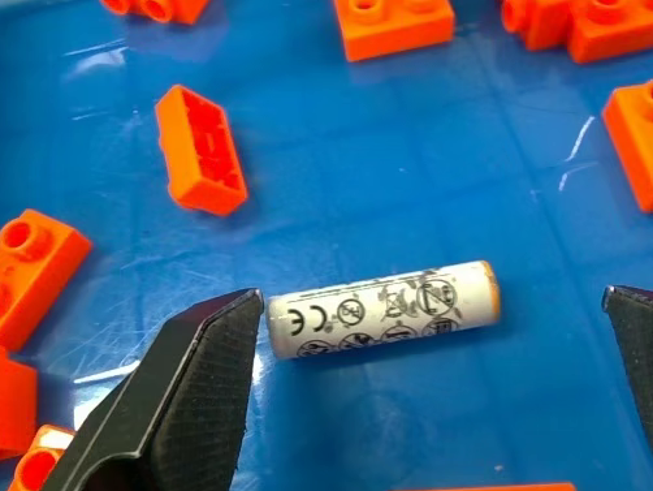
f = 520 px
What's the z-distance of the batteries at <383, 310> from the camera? About 10.6 cm.
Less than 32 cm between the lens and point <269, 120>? yes
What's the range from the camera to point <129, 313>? Maybe 12.8 cm.
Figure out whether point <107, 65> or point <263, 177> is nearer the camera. Point <263, 177>, I think.
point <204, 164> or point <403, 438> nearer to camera Point <403, 438> is closer to the camera.
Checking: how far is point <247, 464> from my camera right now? About 10.6 cm.
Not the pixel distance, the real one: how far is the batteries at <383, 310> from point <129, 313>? Looks like 6.4 cm.
